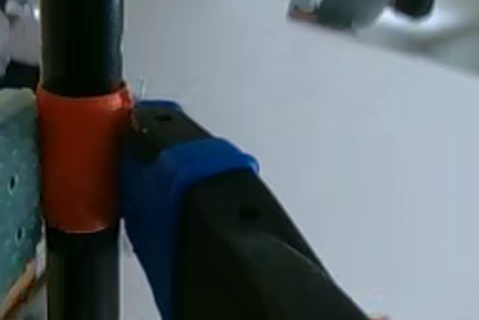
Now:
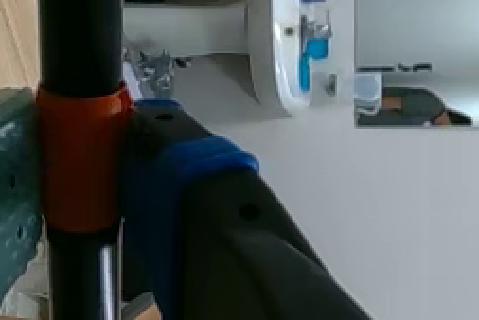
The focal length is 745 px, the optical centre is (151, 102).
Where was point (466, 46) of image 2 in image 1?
out of view
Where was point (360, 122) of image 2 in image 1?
[293, 15]
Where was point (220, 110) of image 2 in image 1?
out of view
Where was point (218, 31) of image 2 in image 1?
out of view
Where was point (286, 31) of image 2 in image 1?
out of view
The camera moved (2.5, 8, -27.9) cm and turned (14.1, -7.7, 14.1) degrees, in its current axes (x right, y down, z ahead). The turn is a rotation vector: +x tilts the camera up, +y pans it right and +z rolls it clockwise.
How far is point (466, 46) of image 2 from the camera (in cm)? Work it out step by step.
In image 1: out of view, so can't triangulate
Depth ≈ 243.0 cm
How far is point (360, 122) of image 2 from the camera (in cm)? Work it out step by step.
In image 1: (293, 15)
Lens distortion: small
Corrected for the turn = (293, 15) rotated by (-14.1, 7.7, -14.1) degrees = (395, 152)
Shift in x = 395 - 360 = 35 px
Pixels from centre = 395 - 151 = 244 px
Depth = (focal length × move right - pixels from centre × move ahead) / shift = (745 × 2.5 - 244 × (-27.9)) / 35 = (1862.5 - (-6807.6)) / 35 = 8670.1 / 35 = 247.7 cm
